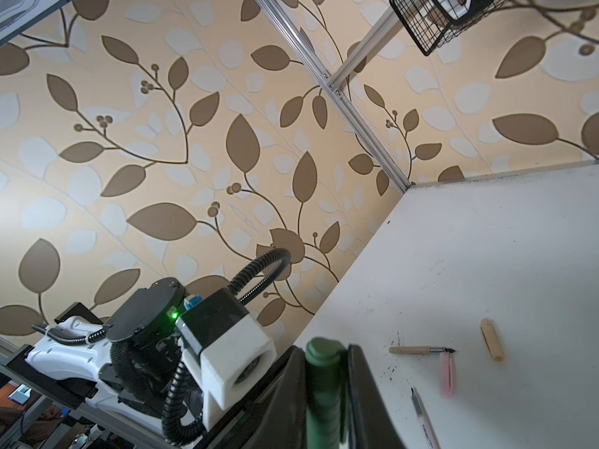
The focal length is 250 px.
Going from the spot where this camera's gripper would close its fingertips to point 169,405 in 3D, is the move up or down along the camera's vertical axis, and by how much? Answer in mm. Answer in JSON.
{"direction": "down", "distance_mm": 60}

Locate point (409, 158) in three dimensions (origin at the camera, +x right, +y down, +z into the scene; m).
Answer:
(0.364, -0.205, 0.786)

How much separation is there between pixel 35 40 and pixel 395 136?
91.1cm

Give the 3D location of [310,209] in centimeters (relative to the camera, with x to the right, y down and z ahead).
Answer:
(4.2, -4.8, 82.6)

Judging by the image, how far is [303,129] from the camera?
807 millimetres

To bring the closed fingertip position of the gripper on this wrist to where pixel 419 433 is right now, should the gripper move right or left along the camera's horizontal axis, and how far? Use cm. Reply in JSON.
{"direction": "right", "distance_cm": 15.9}

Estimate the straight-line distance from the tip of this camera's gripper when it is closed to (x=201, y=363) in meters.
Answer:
0.073

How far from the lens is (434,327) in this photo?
1.406ft

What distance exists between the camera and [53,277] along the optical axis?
0.657m

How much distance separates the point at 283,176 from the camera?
0.795m

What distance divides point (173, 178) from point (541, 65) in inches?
32.51

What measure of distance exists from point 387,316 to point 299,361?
50.2cm

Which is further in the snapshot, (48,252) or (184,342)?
(48,252)

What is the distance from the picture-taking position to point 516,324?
1.082ft

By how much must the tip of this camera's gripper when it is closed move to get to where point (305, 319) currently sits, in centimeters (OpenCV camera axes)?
(1.5, 24.4, 74.3)

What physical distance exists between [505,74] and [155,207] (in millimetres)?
839

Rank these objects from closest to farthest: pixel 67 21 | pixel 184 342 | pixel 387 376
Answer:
pixel 184 342
pixel 387 376
pixel 67 21

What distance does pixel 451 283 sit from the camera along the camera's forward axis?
0.457 meters

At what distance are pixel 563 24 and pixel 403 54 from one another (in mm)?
285

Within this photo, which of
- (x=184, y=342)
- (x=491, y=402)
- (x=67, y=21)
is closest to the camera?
(x=184, y=342)

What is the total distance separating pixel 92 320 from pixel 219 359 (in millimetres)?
425

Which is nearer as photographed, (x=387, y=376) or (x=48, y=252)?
(x=387, y=376)

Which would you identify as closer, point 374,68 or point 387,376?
point 387,376

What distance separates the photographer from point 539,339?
0.299 metres

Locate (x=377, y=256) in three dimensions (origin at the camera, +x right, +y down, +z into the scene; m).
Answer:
(0.229, 0.086, 0.713)

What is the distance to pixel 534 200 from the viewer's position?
434 mm

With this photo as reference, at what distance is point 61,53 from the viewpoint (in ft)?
2.082
